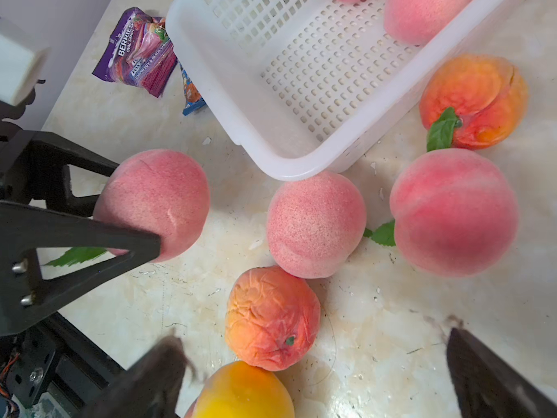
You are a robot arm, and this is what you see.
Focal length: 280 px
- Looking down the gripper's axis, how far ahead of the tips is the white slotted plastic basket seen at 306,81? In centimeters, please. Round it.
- 28 cm
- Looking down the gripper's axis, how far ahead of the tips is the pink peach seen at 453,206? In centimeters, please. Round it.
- 8 cm
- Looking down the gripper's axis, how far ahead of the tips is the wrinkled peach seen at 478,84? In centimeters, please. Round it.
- 14 cm
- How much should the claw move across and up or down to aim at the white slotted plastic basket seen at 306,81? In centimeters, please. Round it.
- Left by 1 cm and up by 5 cm
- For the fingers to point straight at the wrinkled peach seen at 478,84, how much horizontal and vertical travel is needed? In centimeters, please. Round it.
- Right by 11 cm and up by 6 cm
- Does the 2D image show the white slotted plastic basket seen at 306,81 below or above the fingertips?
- Above
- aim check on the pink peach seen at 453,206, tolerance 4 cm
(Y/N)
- N
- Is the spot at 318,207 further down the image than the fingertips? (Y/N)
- N
